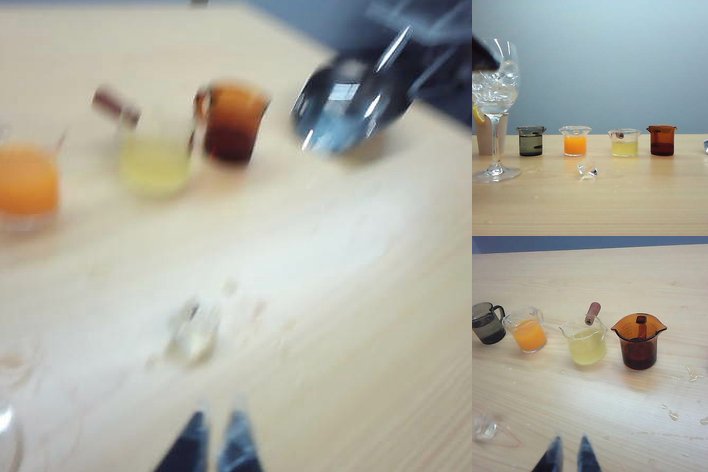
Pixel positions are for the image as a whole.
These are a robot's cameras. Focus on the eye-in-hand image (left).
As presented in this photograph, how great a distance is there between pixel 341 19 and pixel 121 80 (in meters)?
2.504

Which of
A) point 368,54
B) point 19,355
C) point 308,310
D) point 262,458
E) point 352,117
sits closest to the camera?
point 262,458

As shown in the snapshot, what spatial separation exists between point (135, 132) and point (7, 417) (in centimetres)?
25.1

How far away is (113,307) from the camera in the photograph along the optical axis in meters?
0.306

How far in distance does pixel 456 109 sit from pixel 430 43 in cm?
48.3

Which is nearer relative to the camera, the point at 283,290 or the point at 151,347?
the point at 151,347

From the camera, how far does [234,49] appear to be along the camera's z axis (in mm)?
705

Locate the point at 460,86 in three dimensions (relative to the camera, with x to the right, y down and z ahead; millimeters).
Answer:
(1495, -1003, 3142)

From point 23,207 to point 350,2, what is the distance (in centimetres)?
276.6

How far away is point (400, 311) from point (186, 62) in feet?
1.442

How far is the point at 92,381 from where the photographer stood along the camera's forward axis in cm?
26.5

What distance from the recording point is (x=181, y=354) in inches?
11.34

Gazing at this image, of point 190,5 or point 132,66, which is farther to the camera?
point 190,5

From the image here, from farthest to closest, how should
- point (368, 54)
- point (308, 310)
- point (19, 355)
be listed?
point (368, 54) > point (308, 310) > point (19, 355)

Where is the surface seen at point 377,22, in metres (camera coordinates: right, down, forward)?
(0.864, -1.301, 2.899)

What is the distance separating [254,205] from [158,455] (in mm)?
231

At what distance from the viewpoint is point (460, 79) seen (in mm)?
3174

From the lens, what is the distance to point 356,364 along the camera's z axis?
0.998ft

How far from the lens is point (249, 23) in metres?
0.808

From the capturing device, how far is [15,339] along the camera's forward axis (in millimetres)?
277

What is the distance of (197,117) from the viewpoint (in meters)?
0.517

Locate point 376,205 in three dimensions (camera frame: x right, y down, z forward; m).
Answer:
(0.136, -0.030, 0.455)

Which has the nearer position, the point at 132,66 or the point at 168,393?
the point at 168,393
